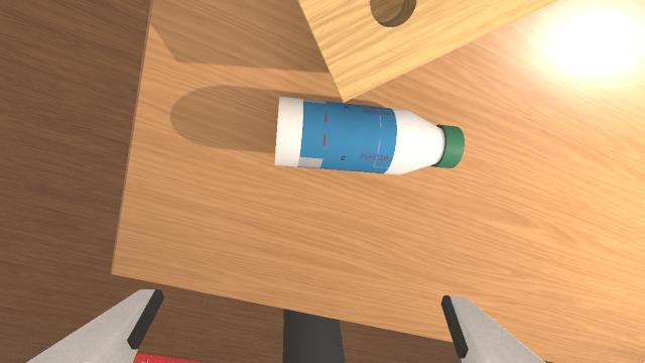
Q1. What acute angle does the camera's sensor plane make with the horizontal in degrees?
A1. 33

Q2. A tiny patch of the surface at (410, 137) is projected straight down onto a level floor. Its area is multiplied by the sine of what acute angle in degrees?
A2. 57

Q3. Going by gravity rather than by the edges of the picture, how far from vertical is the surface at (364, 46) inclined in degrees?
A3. 90

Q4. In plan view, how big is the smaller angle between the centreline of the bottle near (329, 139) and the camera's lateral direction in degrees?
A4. 8

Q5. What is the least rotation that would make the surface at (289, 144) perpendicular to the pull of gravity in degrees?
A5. 4

